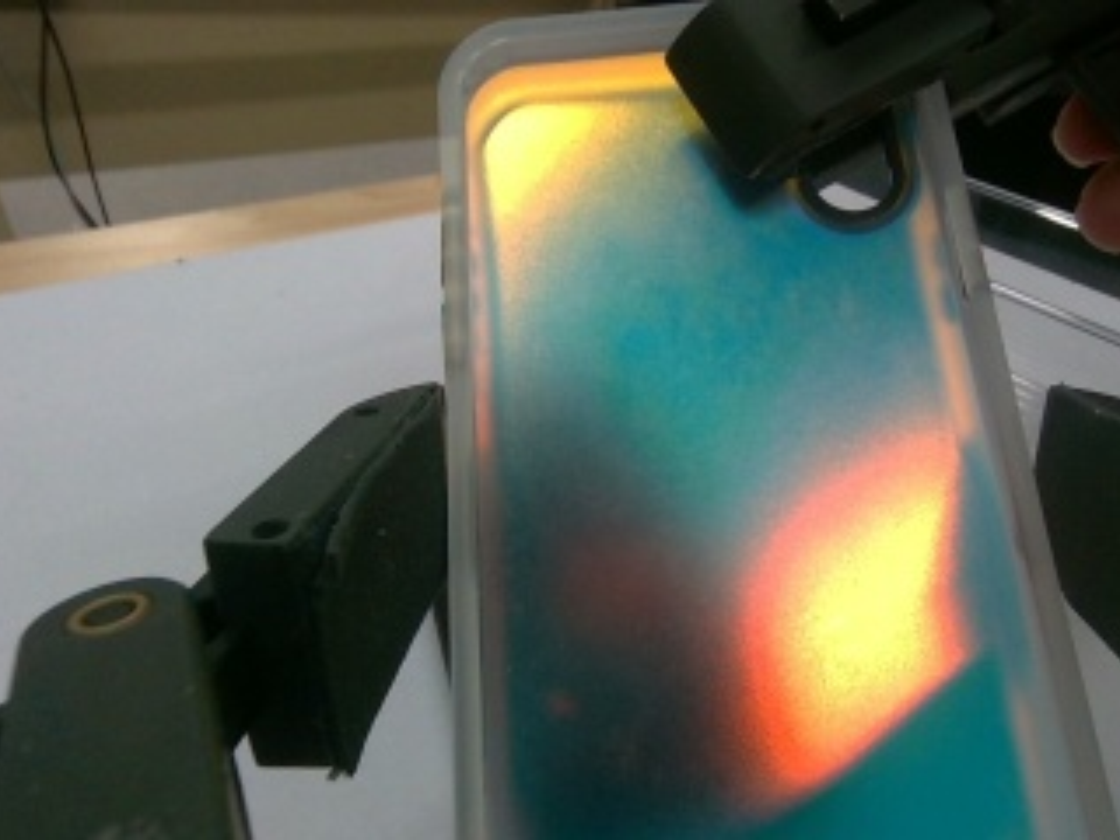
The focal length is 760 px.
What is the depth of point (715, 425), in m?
0.091
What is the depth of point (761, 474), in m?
0.088
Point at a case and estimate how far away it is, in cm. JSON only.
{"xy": [761, 659], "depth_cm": 8.1}
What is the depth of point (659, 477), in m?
0.089
